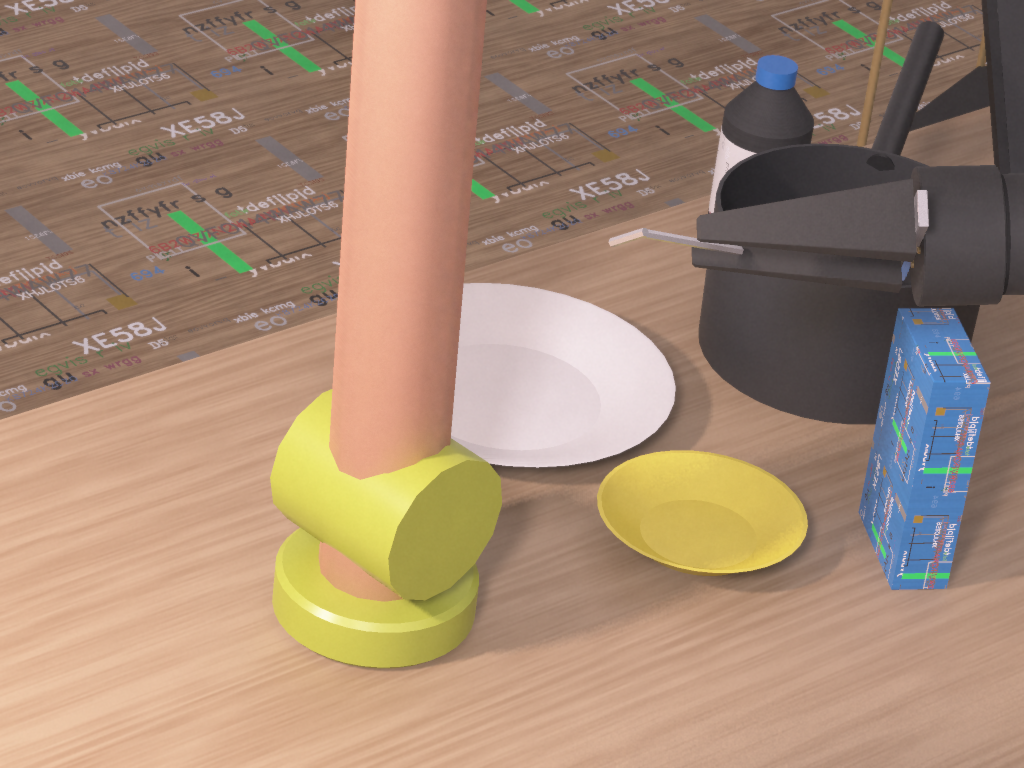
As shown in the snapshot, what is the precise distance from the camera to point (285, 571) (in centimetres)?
229.9

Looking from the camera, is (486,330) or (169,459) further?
(486,330)

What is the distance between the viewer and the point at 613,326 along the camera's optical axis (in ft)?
8.574

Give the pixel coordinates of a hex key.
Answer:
[674,239]

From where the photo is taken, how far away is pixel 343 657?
2.277 metres

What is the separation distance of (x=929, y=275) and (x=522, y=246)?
7.293ft

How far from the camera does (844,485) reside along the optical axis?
2.513 m

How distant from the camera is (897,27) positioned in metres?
4.896

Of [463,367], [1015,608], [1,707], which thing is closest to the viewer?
[1,707]

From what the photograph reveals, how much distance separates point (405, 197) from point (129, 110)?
94.72 inches

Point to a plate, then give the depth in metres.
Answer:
[553, 379], 2.578 metres

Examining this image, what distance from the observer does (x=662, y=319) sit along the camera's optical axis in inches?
105.11

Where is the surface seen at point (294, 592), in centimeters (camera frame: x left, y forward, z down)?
(13.5, 228.4, 13.0)

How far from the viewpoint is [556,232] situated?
14.251ft

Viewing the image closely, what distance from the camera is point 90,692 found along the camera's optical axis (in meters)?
2.233

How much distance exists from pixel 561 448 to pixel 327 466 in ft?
0.952

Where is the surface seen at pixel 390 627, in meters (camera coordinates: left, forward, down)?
(0.075, 2.265, 0.150)

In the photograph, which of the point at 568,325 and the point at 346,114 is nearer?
the point at 568,325

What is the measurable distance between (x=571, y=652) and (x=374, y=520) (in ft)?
0.575
